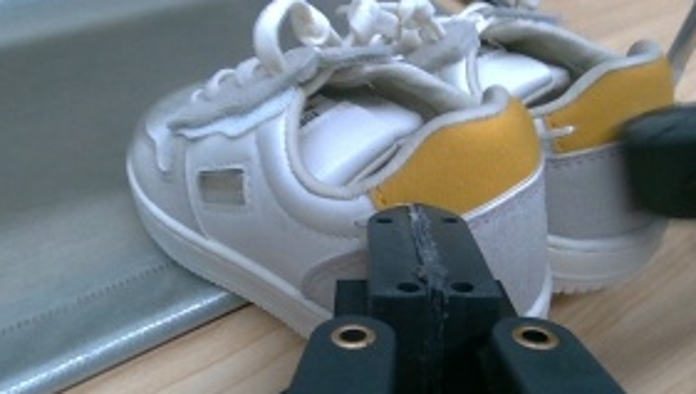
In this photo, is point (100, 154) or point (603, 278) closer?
point (603, 278)

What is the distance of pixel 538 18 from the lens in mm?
173

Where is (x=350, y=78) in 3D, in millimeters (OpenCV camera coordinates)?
(1, -31, 144)

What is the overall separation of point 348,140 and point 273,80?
23mm

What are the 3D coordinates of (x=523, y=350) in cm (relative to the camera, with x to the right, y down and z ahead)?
(2.2, 1.9, 6.7)

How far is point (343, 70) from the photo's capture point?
0.143m

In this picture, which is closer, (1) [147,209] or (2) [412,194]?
(2) [412,194]

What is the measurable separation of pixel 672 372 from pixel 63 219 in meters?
0.217

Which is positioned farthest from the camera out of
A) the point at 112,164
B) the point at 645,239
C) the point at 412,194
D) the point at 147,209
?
the point at 112,164

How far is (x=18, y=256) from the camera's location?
0.187 m

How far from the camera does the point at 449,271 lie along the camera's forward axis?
0.080m

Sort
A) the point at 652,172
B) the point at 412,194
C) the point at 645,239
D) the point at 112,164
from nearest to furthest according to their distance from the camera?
the point at 412,194 → the point at 652,172 → the point at 645,239 → the point at 112,164

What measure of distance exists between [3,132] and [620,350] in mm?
254

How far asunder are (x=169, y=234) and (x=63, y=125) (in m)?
0.100

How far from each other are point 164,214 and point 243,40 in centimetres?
14.6

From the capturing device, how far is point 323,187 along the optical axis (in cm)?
11.5

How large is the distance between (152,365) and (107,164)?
0.311ft

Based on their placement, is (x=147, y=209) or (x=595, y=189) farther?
(x=147, y=209)

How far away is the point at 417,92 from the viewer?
0.467 feet

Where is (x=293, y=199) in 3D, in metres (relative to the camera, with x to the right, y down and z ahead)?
(-0.012, 0.001, 0.120)

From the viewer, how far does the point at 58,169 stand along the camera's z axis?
0.712ft

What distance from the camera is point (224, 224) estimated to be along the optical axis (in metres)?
0.148

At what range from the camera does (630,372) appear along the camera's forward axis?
16.6 centimetres
